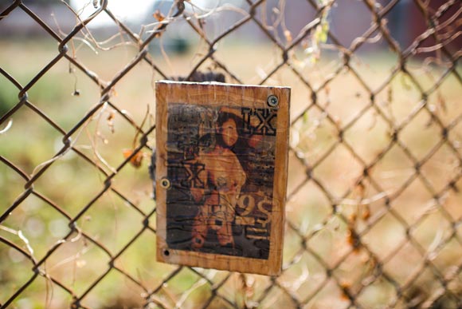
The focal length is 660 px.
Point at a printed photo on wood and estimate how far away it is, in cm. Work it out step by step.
Pixel: (221, 176)
Endpoints: (218, 85), (225, 268)
Apparent size = √((225 - 218)² + (268 - 85)²) = 183 px
Physical size ≈ 15.5 cm
Distance from the camera = focal length · physical size / apparent size = 660 · 15.5 / 183 = 55.9 cm
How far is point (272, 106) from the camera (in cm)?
53.6
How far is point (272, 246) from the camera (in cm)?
56.2
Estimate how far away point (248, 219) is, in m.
0.562
